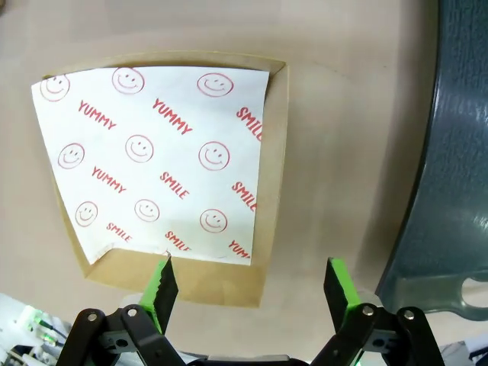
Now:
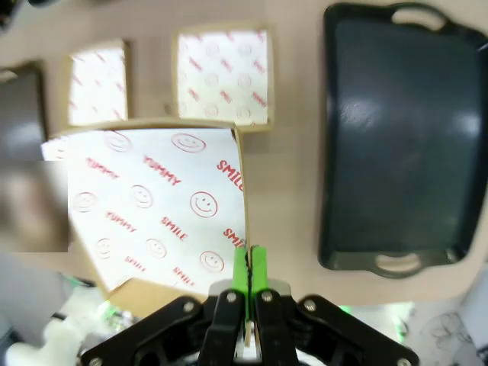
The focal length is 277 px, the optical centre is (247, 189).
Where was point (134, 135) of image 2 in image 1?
moved
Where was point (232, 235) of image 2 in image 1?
moved
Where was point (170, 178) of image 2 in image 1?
moved
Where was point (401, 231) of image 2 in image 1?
out of view
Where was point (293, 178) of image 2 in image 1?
[340, 94]
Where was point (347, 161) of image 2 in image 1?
[461, 72]
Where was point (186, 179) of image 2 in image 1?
moved
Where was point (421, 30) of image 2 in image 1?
out of view
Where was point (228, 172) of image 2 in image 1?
moved
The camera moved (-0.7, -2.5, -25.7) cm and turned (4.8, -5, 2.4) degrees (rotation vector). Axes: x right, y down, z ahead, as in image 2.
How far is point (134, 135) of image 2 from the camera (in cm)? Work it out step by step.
Match in image 1: it moved, so can't triangulate
Depth ≈ 13.3 cm
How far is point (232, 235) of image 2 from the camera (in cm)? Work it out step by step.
Match in image 1: it moved, so can't triangulate
Depth ≈ 15.5 cm
